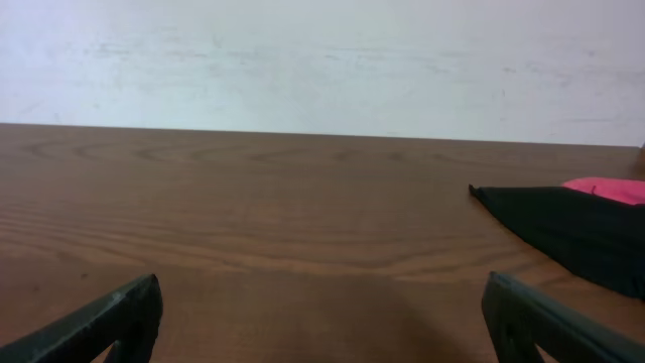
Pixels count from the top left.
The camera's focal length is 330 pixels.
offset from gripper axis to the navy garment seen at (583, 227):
Right: 0.299 meters / down: 0.131 meters.
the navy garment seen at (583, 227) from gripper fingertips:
0.408 meters.
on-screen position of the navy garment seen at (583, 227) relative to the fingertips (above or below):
Above.
